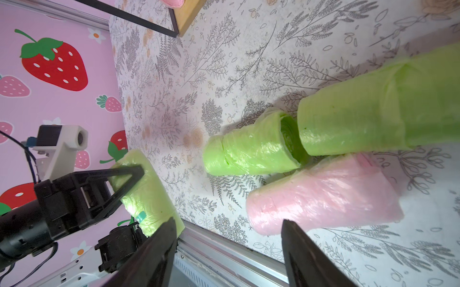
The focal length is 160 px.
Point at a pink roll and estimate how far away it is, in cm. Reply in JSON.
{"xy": [324, 194], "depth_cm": 13.4}
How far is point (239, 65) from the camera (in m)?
0.24
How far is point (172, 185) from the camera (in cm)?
42.7
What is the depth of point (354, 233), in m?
0.16
